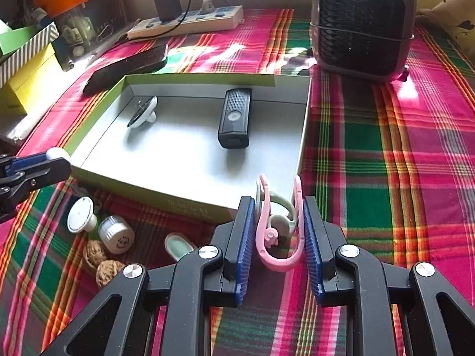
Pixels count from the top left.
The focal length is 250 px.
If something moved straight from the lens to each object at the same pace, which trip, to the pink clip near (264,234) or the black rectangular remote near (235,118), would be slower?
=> the black rectangular remote
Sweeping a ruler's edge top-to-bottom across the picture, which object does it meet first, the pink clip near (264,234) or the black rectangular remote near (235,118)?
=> the black rectangular remote
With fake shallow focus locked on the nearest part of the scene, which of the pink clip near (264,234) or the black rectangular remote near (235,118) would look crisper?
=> the pink clip
